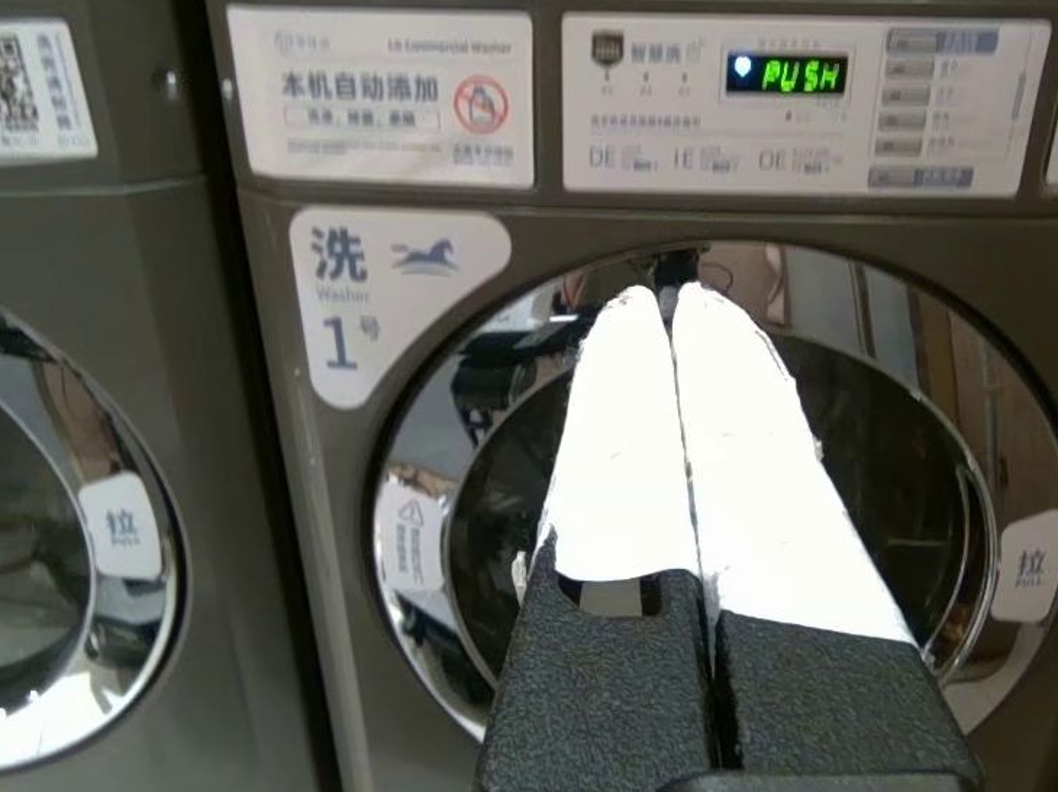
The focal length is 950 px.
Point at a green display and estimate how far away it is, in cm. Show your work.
Location: (764, 76)
Opposite edges: (726, 72), (847, 75)
Size in pixels = sqrt((847 - 726)^2 + (75 - 72)^2) = 121 px
True size: about 7.0 cm
Distance from the camera = focal length * true size / size in pixels = 950 * 7.0 / 121 = 55.0 cm
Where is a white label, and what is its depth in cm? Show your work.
Location: (384, 93)
Opposite edges: (239, 94), (532, 100)
Size in pixels = sqrt((532 - 239)^2 + (100 - 94)^2) = 293 px
True size: about 18.6 cm
Distance from the camera = focal length * true size / size in pixels = 950 * 18.6 / 293 = 60.3 cm
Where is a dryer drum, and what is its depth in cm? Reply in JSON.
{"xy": [925, 409], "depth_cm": 66.2}
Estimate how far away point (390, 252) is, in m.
0.623
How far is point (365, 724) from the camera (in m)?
0.842
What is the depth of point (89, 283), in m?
0.667
